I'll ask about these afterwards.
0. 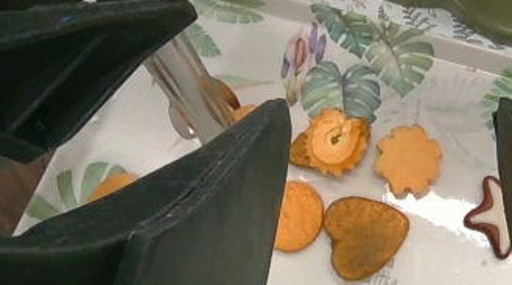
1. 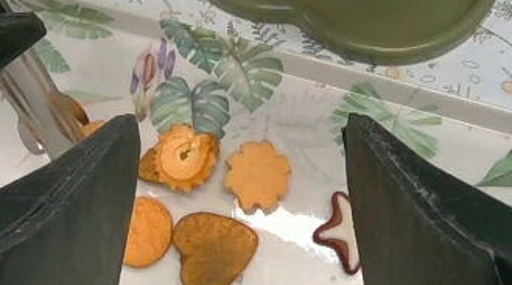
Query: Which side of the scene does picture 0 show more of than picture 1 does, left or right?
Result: Left
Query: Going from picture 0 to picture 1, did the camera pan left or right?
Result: Right
